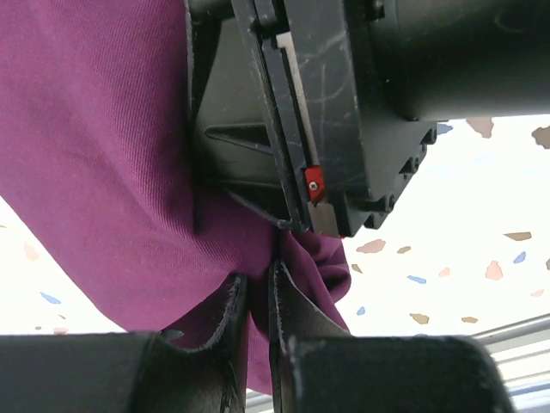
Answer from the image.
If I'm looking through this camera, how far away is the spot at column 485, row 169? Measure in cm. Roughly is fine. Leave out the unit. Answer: 20
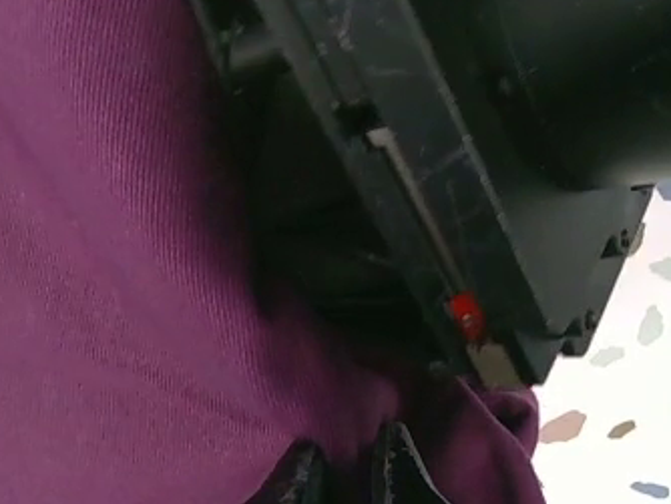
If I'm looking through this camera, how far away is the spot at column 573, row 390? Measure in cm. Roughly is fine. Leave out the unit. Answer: 26
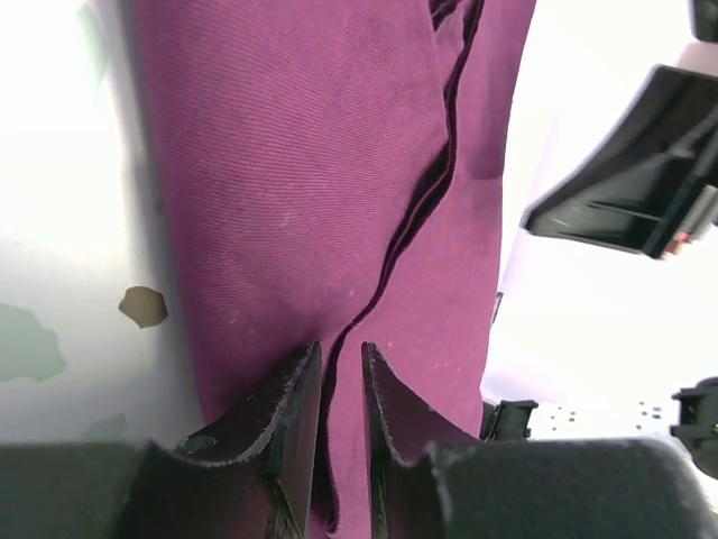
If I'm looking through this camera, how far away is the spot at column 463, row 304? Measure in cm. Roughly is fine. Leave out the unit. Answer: 29
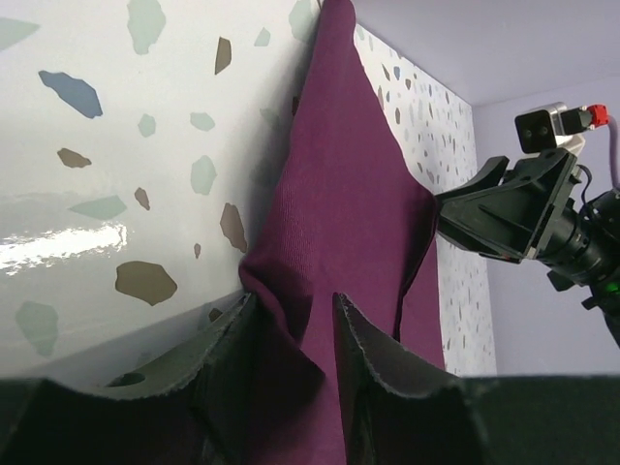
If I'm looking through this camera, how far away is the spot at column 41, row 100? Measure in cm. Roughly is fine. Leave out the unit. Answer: 9
